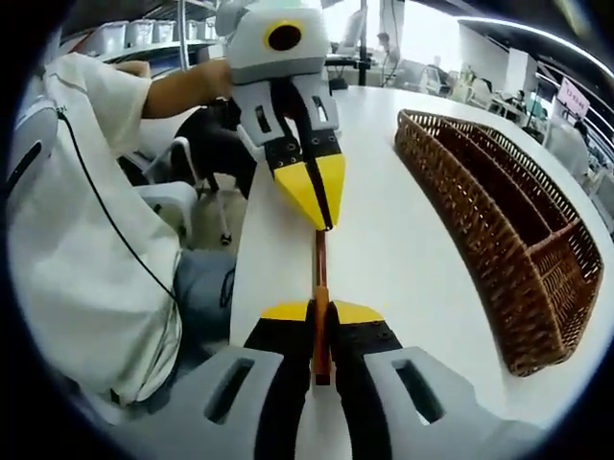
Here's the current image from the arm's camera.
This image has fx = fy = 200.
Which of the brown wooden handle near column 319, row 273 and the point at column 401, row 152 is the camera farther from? I'd go with the point at column 401, row 152.
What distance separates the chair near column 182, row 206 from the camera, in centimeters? It's roughly 40.0 cm from the lens.
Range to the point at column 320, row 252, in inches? About 5.7 in from the camera.
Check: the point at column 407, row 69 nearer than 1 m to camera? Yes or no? no
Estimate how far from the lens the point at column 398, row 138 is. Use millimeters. Around 262 mm.
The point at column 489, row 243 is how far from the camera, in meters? That's 0.114 m.
